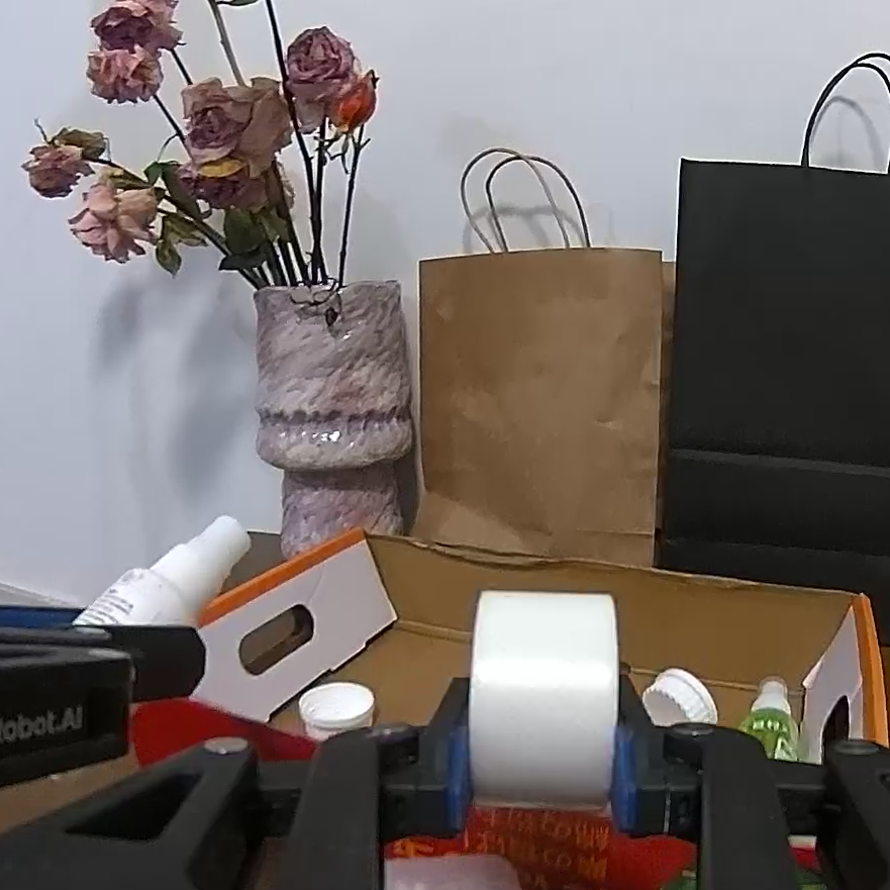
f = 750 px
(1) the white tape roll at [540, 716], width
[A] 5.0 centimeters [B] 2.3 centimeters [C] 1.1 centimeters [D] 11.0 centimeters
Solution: B
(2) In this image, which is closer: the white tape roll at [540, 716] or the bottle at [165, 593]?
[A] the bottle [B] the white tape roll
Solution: B
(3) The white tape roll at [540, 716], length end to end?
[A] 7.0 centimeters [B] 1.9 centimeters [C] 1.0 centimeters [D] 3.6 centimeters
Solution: D
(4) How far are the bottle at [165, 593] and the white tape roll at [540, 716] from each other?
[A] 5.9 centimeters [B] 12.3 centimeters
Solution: B
